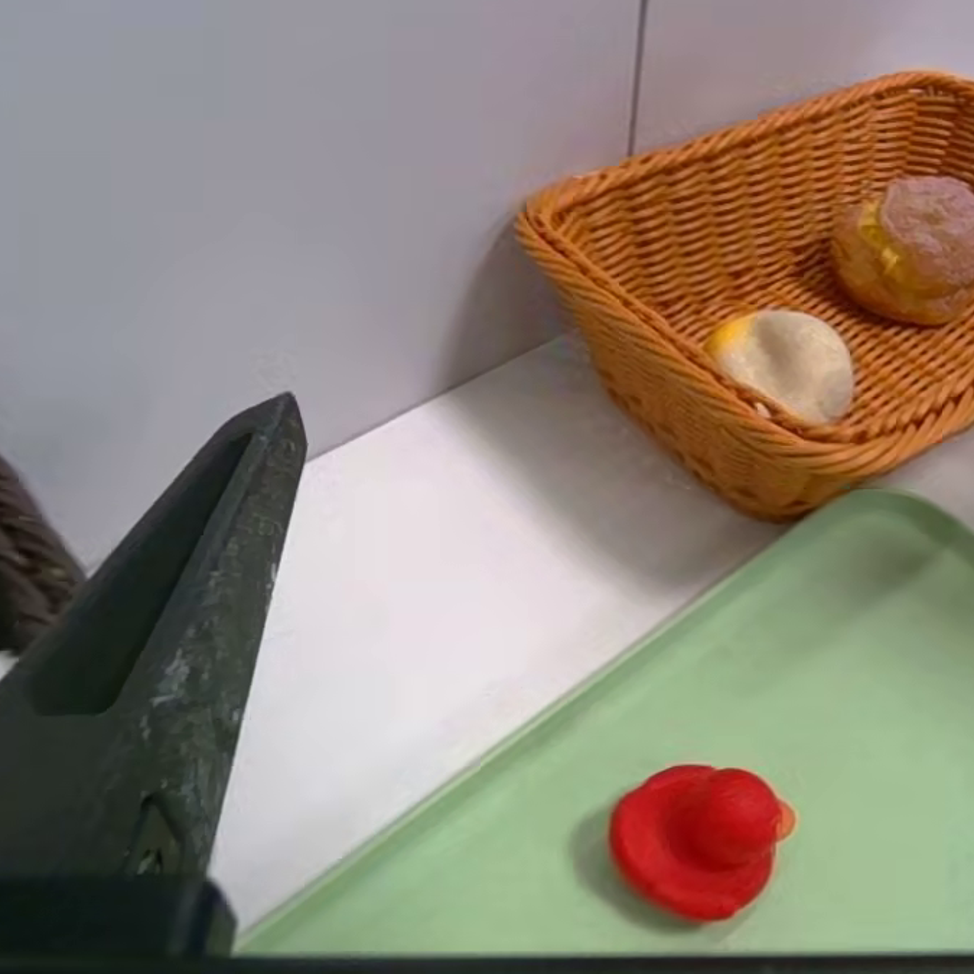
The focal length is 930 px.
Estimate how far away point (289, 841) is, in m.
0.298
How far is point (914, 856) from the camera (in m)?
0.296
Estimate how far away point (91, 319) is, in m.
0.305
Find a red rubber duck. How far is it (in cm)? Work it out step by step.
Position in the image: (704, 820)
Edges: (620, 799), (771, 871)
Span in the image = √((771 - 620)² + (871 - 799)²) = 167 px
True span ≈ 5.0 cm
Depth = focal length · true span / span in the image = 930 · 5.0 / 167 = 27.8 cm
